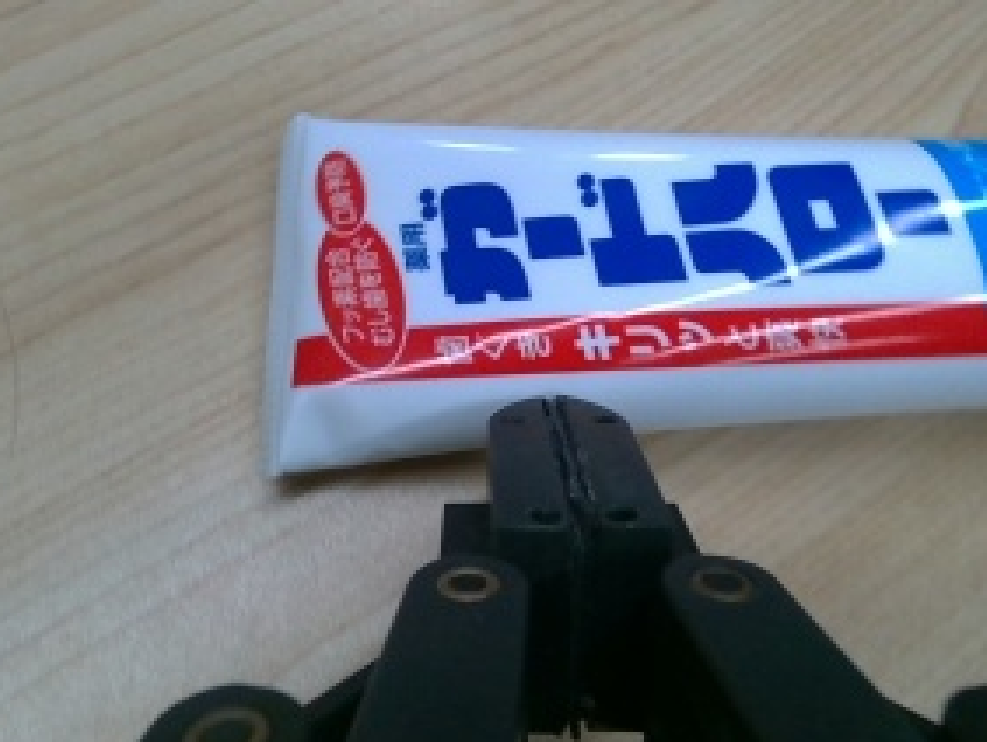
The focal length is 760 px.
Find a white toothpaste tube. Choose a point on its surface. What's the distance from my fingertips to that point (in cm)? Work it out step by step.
Where the fingertips would meet: pixel (537, 470), depth ≈ 11.4 cm
White toothpaste tube: pixel (701, 281), depth ≈ 11.3 cm
Ahead = object depth − fingertip depth = 11.3 − 11.4 = -0.1 cm
Right of the fingertips ≈ 2.4 cm
Down from the fingertips ≈ -2.8 cm
Straight-line distance = √(ahead² + right² + down²) = √((-0.1)² + 2.4² + (-2.8)²) = 3.7 cm
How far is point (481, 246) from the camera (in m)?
0.113
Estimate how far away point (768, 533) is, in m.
0.121
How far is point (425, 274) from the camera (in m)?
0.111
